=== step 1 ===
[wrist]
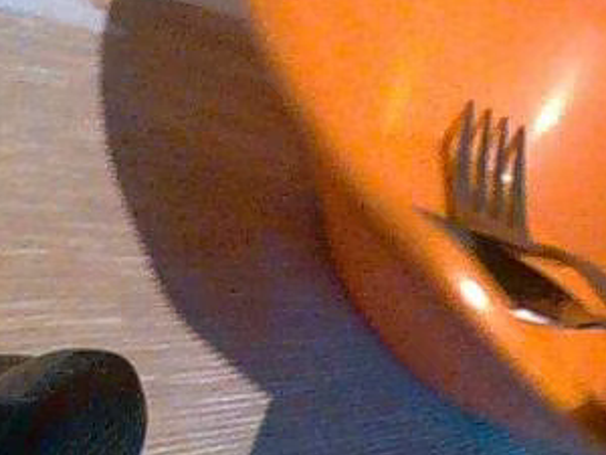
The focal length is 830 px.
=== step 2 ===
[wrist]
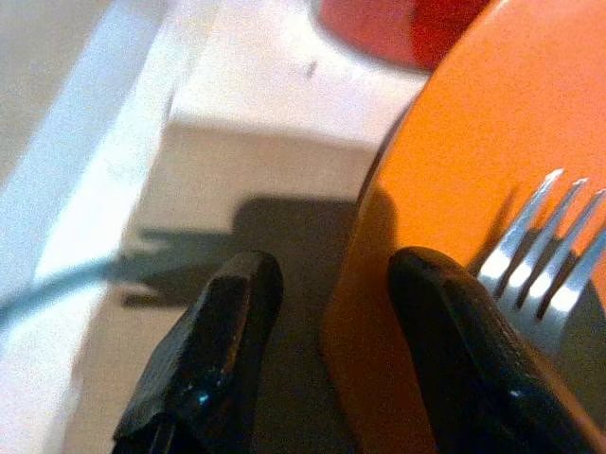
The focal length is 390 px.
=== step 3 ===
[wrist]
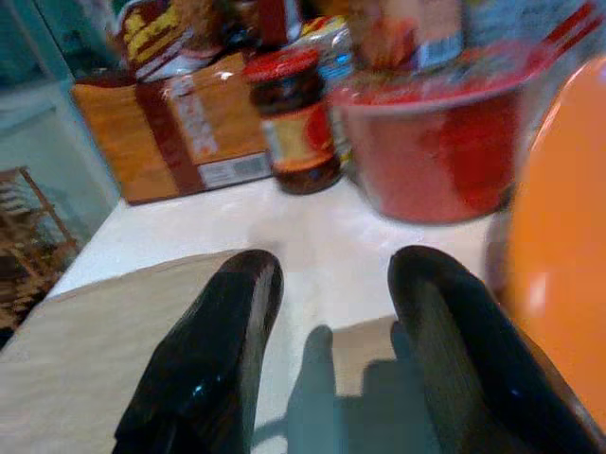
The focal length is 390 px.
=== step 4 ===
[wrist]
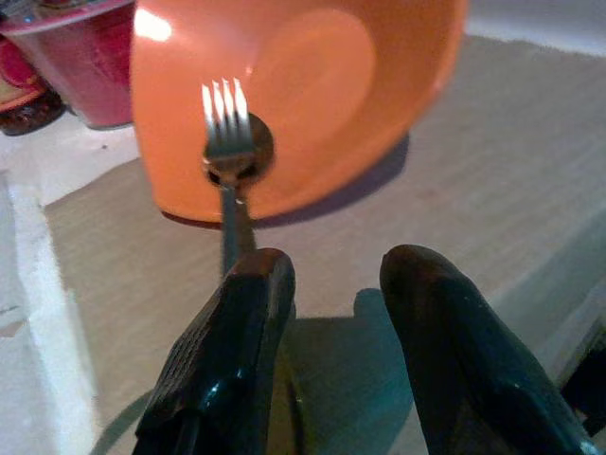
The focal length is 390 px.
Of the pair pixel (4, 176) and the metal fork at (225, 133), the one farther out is pixel (4, 176).
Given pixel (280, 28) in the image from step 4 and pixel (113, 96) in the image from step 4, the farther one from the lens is pixel (113, 96) in the image from step 4.
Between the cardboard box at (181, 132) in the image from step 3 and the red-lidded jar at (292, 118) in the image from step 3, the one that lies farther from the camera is the cardboard box.
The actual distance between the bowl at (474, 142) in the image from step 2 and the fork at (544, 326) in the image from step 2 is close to six centimetres.
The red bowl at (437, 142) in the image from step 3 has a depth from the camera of twenty-two centimetres.
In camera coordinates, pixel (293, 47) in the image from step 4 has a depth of twenty-four centimetres.
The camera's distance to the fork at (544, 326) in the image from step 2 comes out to eleven centimetres.
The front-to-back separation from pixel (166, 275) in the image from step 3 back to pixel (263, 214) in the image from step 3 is six centimetres.
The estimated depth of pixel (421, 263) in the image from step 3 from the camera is nine centimetres.
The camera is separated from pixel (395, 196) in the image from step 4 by nineteen centimetres.
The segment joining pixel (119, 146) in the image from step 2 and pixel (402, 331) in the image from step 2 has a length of eleven centimetres.
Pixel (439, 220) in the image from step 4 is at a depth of seventeen centimetres.
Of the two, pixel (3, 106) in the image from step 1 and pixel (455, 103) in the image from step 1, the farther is pixel (455, 103) in the image from step 1.
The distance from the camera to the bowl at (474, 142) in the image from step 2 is twelve centimetres.
